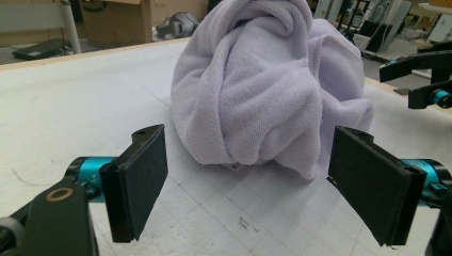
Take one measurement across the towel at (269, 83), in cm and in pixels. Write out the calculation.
Actual span: about 18.4 cm
Endpoints: (175, 70), (363, 97)
Span in the image = sqrt((363 - 175)^2 + (97 - 70)^2) = 190 px
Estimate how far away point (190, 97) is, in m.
0.210
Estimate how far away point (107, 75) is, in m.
0.313
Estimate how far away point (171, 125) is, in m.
0.240
